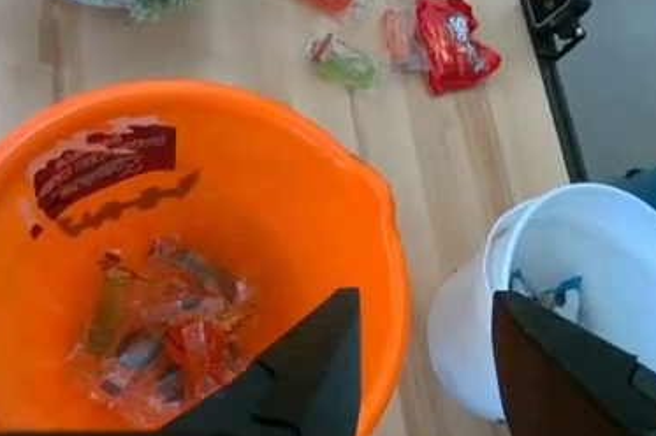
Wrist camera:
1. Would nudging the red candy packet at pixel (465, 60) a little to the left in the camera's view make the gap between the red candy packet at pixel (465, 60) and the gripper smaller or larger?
smaller
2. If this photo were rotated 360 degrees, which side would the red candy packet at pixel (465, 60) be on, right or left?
right
